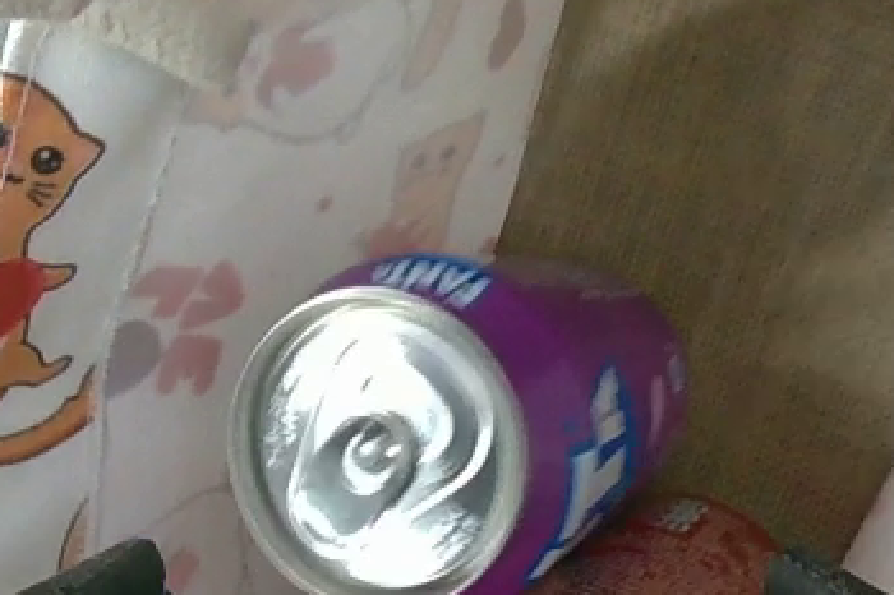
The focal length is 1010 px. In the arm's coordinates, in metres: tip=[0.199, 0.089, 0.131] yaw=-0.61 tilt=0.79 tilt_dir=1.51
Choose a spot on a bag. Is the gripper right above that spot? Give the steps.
Bag: at (831, 44)
Spot straight below the gripper: (534, 521)
Error right in the image: about 0.021 m
Error up in the image: about 0.087 m
Image right, in the arm's axes = (cos(yaw), sin(yaw)) = (cos(-0.61), sin(-0.61)) = (0.820, -0.573)
Image up, in the arm's axes = (-sin(yaw), cos(yaw)) = (0.573, 0.820)
Move = error right * image right + error up * image up = 0.021 * (0.820, -0.573) + 0.087 * (0.573, 0.820) = (0.067, 0.059) m
New position = tip + move = (0.199, 0.089) + (0.067, 0.059) = (0.266, 0.148) m
Distance to move = sqrt(0.067^2 + 0.059^2) = 0.089 m
Lined up (within 0.02 m)? 0.089 >= 0.02, so no
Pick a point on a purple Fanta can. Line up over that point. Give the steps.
Purple Fanta can: at (445, 414)
Spot straight below the gripper: (534, 521)
Error right in the image: about -0.013 m
Error up in the image: about 0.018 m
Image right, in the arm's axes = (cos(yaw), sin(yaw)) = (cos(-0.61), sin(-0.61)) = (0.820, -0.573)
Image up, in the arm's axes = (-sin(yaw), cos(yaw)) = (0.573, 0.820)
Move = error right * image right + error up * image up = -0.013 * (0.820, -0.573) + 0.018 * (0.573, 0.820) = (0.000, 0.022) m
New position = tip + move = (0.199, 0.089) + (0.000, 0.022) = (0.199, 0.111) m
Distance to move = sqrt(0.000^2 + 0.022^2) = 0.022 m
Lined up already (within 0.02 m)? 0.022 >= 0.02, so no
